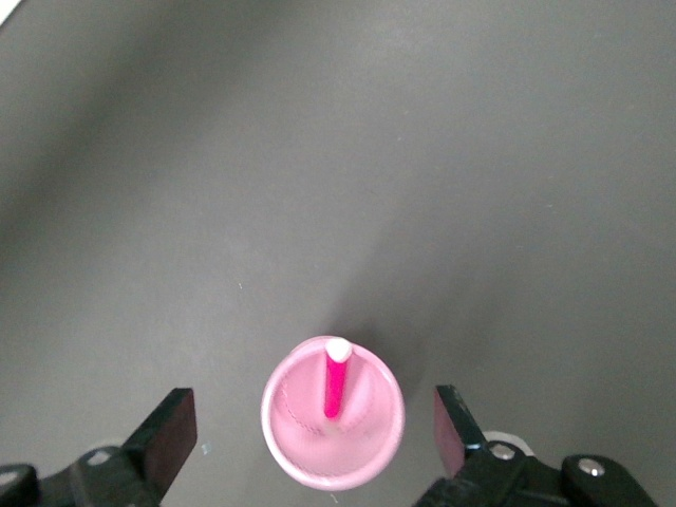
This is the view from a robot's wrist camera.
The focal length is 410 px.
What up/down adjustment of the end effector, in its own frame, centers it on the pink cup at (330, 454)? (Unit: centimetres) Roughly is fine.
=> It's 9 cm down.
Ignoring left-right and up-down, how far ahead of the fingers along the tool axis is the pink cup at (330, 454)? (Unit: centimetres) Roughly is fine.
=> About 12 cm, forward only.
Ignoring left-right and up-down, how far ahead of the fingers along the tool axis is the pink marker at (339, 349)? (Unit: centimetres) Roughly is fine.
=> About 8 cm, forward only.
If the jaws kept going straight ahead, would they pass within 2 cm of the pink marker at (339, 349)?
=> Yes.
